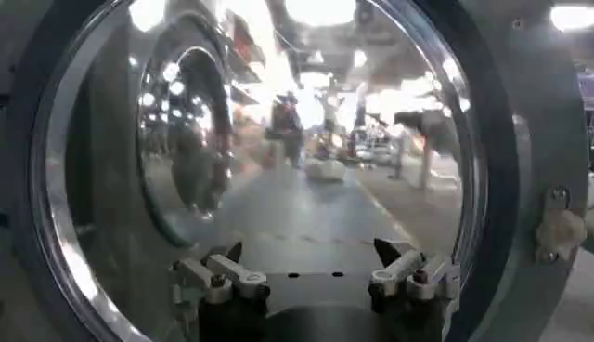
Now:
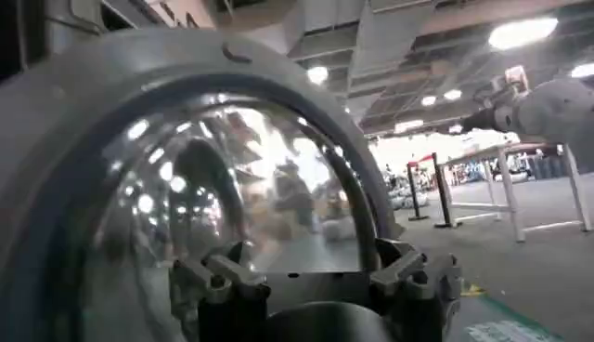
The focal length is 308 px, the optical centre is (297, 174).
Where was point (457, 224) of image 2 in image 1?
[427, 190]
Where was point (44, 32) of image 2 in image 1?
out of view
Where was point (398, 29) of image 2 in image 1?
out of view
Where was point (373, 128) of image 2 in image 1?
[381, 81]
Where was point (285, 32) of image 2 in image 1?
out of view
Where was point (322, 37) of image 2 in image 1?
out of view
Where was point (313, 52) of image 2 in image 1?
out of view
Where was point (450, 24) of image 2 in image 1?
out of view
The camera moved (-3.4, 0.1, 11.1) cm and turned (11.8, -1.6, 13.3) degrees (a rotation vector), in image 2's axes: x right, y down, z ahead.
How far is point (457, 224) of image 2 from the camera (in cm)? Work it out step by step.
Match in image 1: (427, 190)
Lens distortion: small
Without the rotation = (427, 190) rotated by (-11.8, 1.6, -13.3) degrees = (448, 222)
Shift in x = 448 - 457 = -9 px, too small to triangulate
Depth ≈ 375.3 cm
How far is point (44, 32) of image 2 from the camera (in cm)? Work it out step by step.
Match in image 1: out of view, so can't triangulate
Depth ≈ 36.7 cm
